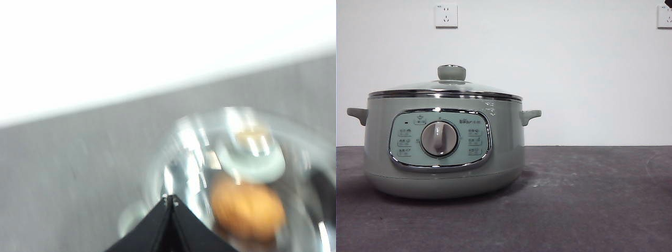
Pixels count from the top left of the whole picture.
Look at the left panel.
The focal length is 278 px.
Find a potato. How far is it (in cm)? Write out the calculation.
Location: (246, 210)
Opposite edges: (210, 203), (285, 220)
Apparent size = √((285 − 210)² + (220 − 203)²) = 77 px
True size ≈ 9.9 cm
Distance = focal length × true size / apparent size = 278 × 9.9 / 77 = 35.7 cm
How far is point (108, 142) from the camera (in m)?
0.623
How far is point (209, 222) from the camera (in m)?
0.393
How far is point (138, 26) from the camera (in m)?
0.697
